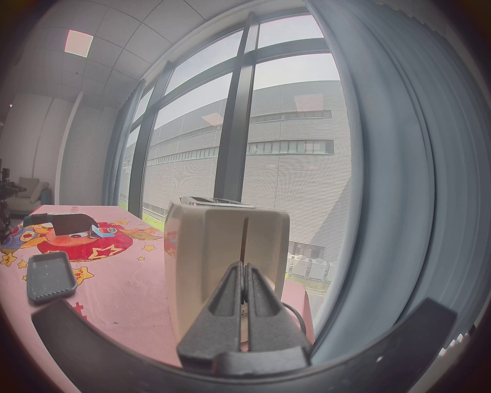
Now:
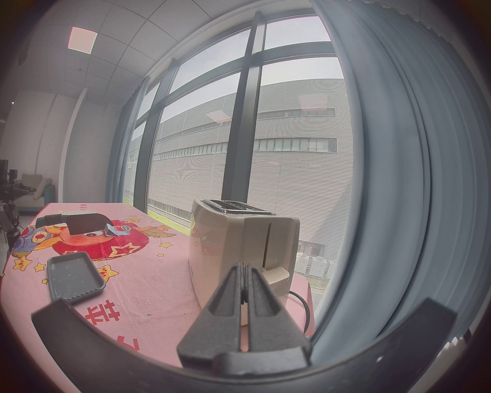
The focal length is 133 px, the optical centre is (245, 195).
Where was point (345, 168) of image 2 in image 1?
[343, 170]
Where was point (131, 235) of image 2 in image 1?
[115, 237]
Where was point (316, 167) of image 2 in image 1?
[313, 169]
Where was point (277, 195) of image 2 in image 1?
[272, 198]
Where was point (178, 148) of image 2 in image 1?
[173, 151]
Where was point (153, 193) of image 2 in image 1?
[151, 197]
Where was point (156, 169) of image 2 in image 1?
[151, 173]
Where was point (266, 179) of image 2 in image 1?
[263, 181]
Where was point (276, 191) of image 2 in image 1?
[271, 194]
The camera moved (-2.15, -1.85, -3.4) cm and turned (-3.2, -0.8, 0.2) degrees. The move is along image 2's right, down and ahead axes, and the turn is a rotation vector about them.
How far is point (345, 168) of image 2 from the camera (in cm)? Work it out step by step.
Same point in image 1: (343, 170)
Lens distortion: too large to triangulate
Depth by eye: about 48.3 cm
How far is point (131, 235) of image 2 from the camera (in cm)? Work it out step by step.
Same point in image 1: (115, 237)
Lens distortion: too large to triangulate
Depth by eye: about 34.4 cm
